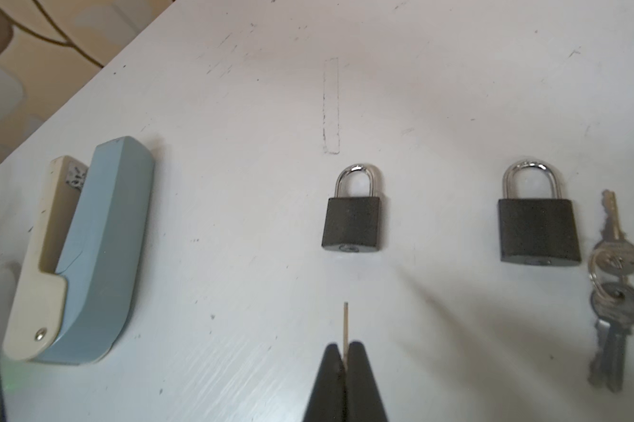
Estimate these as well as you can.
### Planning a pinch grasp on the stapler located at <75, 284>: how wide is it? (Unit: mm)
71

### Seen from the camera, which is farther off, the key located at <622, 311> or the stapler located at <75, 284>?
stapler

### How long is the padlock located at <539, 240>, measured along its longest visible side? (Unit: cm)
5.5

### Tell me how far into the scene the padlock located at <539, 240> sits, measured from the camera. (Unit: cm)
14.7

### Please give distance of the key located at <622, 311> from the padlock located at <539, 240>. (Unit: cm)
3.9

